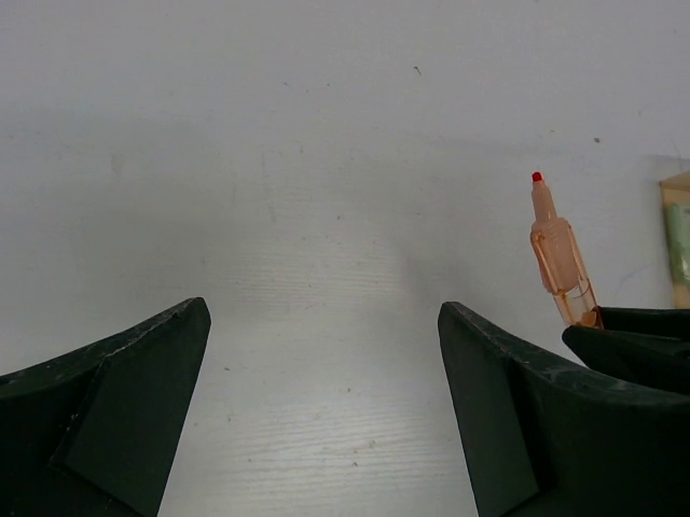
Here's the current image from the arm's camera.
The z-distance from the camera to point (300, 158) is 13.7 inches.
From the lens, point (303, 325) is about 12.9 inches away.
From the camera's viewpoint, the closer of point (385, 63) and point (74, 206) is point (74, 206).
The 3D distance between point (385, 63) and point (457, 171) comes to 4.7 inches.
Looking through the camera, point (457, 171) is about 15.1 inches away.
